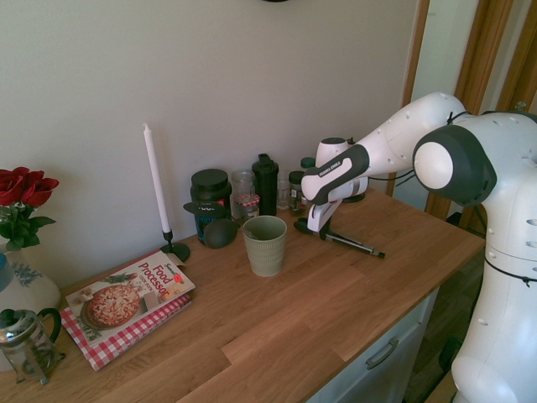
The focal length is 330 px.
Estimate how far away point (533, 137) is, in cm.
46.2
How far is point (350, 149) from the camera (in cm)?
68.7
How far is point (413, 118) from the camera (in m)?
0.56
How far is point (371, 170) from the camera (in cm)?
67.3
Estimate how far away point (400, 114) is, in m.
0.59
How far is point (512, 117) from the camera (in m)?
0.48
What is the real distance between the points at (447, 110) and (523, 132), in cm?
10.8
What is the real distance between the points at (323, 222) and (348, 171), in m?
0.31
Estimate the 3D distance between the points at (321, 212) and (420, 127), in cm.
44.0
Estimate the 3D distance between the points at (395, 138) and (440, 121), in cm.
8.3
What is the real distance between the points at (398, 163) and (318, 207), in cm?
34.1
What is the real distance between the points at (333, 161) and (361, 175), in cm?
7.3
